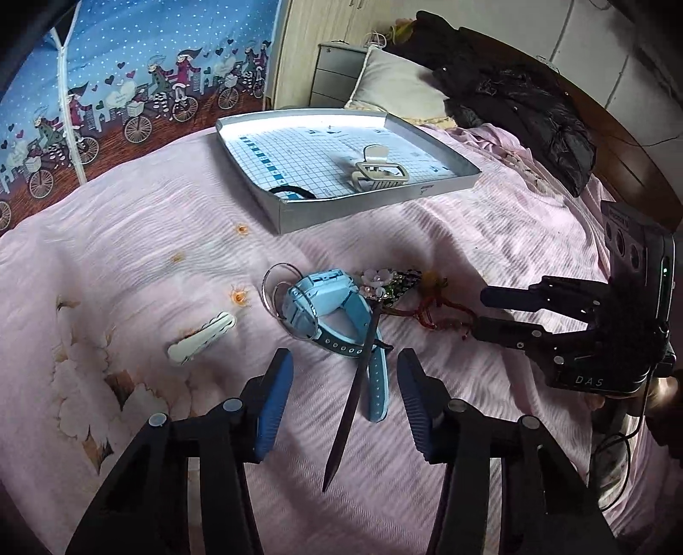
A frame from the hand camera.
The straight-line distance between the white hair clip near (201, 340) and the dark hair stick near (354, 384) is 0.102 meters.
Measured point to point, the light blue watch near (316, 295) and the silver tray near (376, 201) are 0.135 meters apart.
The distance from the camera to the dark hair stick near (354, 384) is 0.140 meters.
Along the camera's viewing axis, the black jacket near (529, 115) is 0.532 meters out.
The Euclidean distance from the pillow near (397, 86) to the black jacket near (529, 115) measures 0.443 meters.
